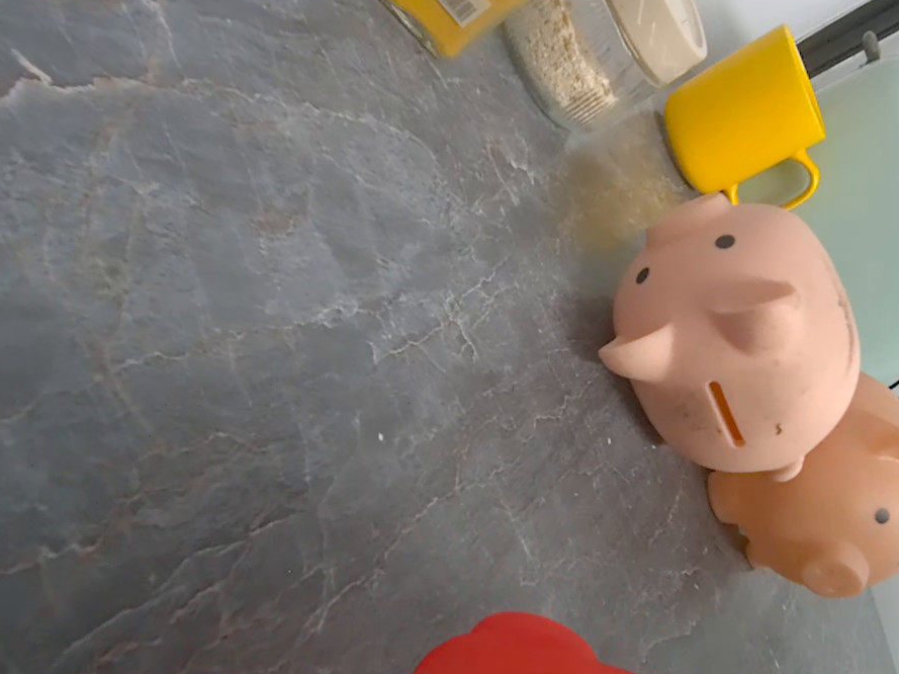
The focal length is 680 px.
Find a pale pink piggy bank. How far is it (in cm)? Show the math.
Location: (737, 350)
Edge pixels: (626, 273), (850, 396)
Size in pixels = √((850 - 626)² + (396 - 273)²) = 256 px
Actual size ≈ 10.6 cm
Distance = focal length · actual size / size in pixels = 680 · 10.6 / 256 = 28.2 cm
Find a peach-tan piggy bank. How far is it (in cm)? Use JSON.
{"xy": [845, 523], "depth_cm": 32.8}
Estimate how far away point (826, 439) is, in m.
0.332
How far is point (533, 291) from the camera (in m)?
0.282
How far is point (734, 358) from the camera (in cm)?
27.2
